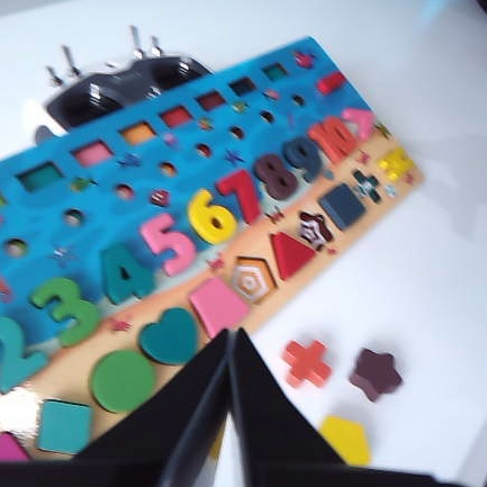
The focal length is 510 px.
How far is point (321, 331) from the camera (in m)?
0.396
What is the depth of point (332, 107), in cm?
48.7
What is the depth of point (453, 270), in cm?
46.0
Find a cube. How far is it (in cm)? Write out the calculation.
Position in the image: (341, 206)
Edges: (331, 190), (355, 222)
Span in pixels = √((355 - 331)² + (222 - 190)²) = 40 px
Actual span ≈ 3.5 cm
Distance from the camera = focal length · actual span / span in pixels = 510 · 3.5 / 40 = 44.6 cm
